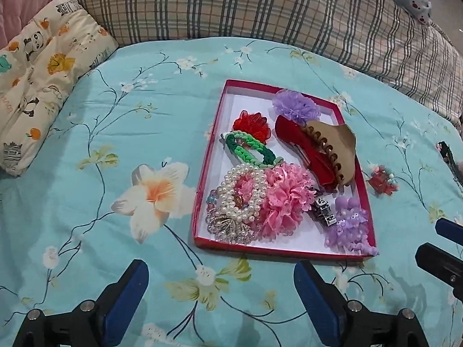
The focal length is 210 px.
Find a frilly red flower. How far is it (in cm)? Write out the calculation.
Location: (253, 124)
Endpoints: (237, 117), (271, 132)
Size in the image = √((271 − 237)² + (132 − 117)²) = 37 px
Physical size ≈ 5.2 cm
Distance from the camera = focal length × physical size ÷ size in the image = 210 × 5.2 ÷ 37 = 29.5 cm
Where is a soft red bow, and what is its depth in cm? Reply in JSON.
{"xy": [302, 148], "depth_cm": 27.2}
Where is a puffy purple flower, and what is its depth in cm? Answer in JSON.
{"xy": [296, 106], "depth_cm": 29.6}
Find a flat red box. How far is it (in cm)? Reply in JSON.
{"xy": [202, 185], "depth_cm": 22.7}
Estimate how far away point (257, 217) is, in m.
0.217
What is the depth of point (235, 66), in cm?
35.8
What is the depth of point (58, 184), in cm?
24.4
